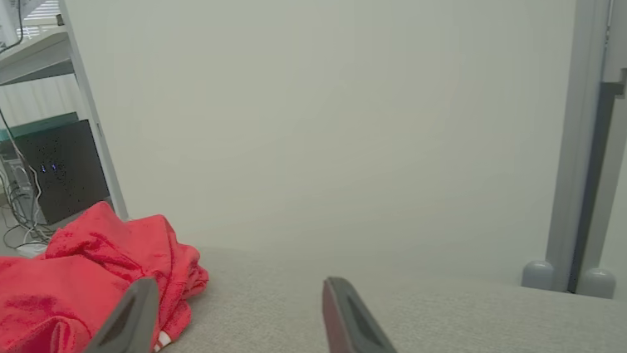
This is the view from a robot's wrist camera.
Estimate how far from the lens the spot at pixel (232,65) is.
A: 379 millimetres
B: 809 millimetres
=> B
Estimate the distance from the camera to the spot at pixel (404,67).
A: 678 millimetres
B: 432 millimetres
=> A
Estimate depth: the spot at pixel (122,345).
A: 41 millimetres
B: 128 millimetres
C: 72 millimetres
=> C
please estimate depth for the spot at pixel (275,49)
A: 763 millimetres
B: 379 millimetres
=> A
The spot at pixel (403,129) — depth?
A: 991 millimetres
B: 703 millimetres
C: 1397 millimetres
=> B
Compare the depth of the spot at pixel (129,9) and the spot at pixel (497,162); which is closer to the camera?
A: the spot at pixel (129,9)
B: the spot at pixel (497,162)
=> B
